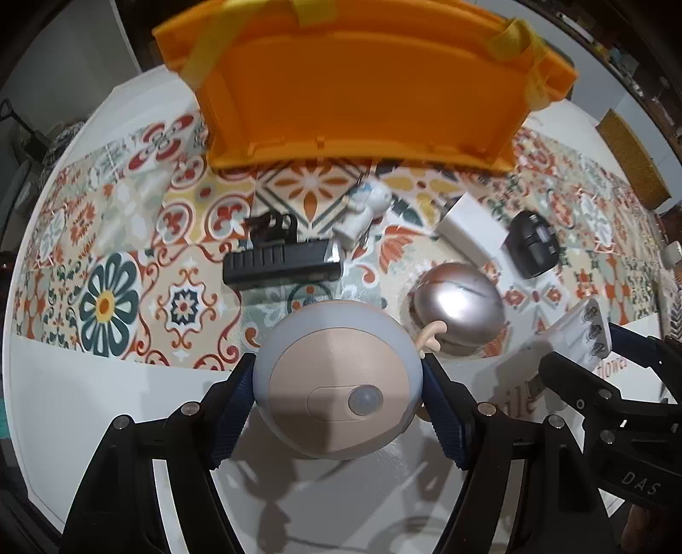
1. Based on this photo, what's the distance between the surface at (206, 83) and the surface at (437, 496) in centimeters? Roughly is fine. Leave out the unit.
32
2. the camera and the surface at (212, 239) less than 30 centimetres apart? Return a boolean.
true
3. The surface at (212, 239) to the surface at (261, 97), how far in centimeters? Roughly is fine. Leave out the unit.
11
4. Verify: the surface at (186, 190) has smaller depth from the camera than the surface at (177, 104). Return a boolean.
true
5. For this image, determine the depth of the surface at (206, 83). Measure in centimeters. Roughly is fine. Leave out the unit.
11
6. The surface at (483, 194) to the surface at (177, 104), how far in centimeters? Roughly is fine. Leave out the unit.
40
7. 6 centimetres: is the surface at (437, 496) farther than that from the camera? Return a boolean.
true
